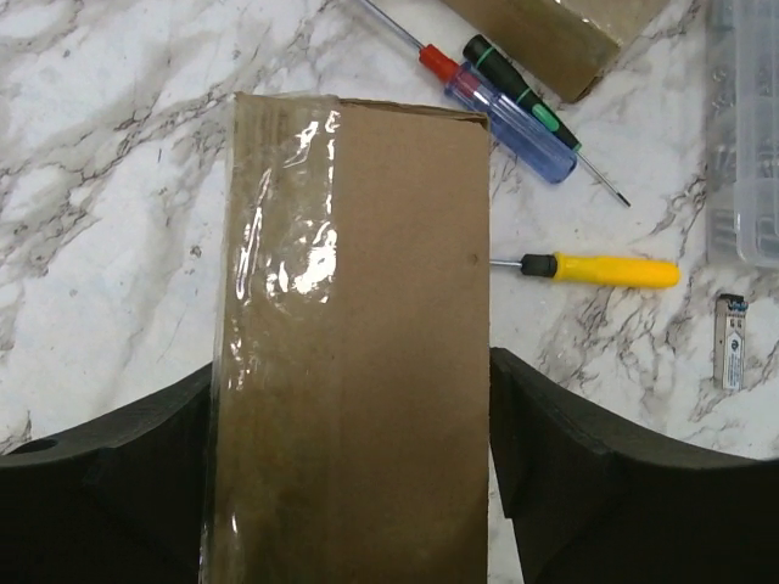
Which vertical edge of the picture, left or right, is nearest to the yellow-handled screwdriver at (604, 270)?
right
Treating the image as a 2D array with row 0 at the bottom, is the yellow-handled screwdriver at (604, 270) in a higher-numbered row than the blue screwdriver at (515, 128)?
no
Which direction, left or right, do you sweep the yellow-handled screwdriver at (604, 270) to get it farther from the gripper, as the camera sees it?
right
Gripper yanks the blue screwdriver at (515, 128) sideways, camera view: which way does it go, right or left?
left
